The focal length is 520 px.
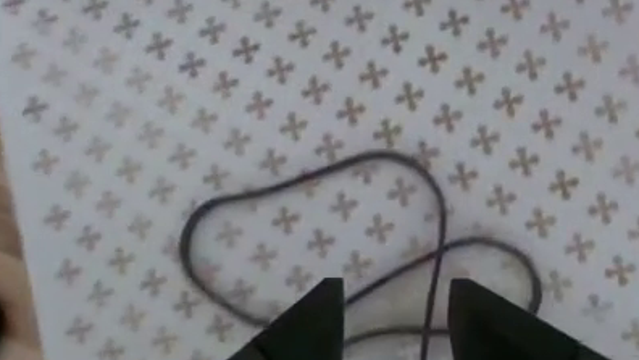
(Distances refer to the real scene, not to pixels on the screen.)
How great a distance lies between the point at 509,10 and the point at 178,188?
0.098m

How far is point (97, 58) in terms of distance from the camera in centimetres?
15.1

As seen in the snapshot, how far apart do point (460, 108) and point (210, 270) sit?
78 millimetres

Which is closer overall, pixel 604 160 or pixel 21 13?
pixel 604 160

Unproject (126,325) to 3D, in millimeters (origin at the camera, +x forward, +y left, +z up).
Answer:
(143, 52, -39)

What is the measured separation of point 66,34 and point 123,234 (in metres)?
0.059

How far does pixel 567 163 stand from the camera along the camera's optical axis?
0.128 meters

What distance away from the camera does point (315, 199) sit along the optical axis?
13.8 centimetres

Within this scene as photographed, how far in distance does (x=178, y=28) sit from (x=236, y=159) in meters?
0.040

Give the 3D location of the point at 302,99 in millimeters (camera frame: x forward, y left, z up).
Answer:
(141, 4, 21)

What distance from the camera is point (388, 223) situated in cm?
13.4

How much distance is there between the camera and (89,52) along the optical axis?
15.2cm

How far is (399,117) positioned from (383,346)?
59 millimetres

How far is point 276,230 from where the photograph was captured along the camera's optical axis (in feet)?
0.455

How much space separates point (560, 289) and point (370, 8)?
8.7 cm

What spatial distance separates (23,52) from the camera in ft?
0.508

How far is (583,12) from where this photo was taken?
131 mm

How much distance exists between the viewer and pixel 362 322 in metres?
0.133

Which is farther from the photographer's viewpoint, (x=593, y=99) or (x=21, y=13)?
(x=21, y=13)

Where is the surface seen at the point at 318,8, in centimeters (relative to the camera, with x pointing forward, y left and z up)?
(14.2, 0.0, 4.5)

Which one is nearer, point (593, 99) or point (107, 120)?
point (593, 99)
